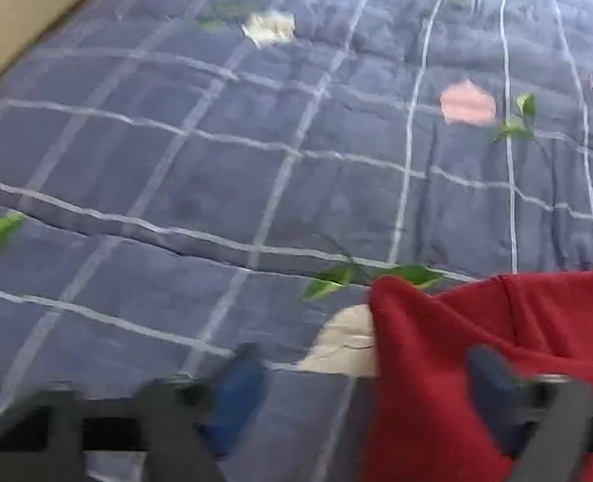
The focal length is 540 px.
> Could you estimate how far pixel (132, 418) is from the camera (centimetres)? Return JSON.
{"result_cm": 8.9}
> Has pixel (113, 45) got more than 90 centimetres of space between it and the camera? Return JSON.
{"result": false}
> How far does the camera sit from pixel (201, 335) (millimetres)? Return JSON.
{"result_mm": 233}
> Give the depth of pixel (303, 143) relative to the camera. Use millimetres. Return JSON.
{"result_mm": 316}
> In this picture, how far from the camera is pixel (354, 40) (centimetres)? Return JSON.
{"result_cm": 40.4}
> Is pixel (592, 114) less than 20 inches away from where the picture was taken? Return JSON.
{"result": true}
